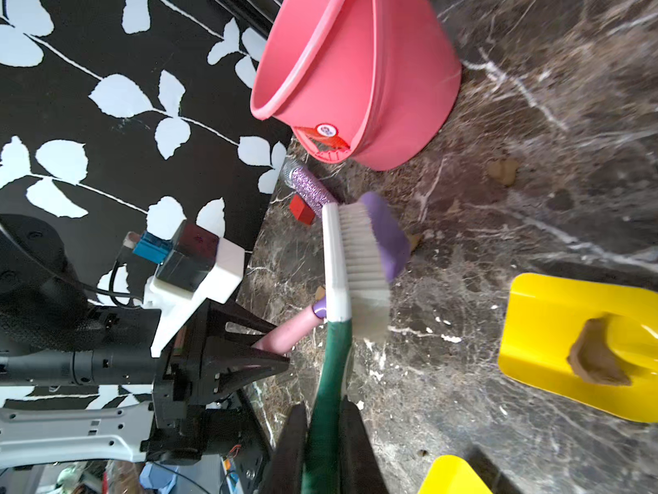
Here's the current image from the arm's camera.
Comparing the surface at x=348, y=129 and the brush at x=361, y=264, the smaller distance from the camera belongs to the brush at x=361, y=264.
Relative to the camera, the surface at x=597, y=136 sits at a depth of 210 mm.
Checking the surface at x=50, y=56 against the surface at x=618, y=346, the one with less depth is the surface at x=618, y=346.
In this photo, of the surface at x=142, y=320 and the surface at x=609, y=448, the one closer to the camera is the surface at x=609, y=448.
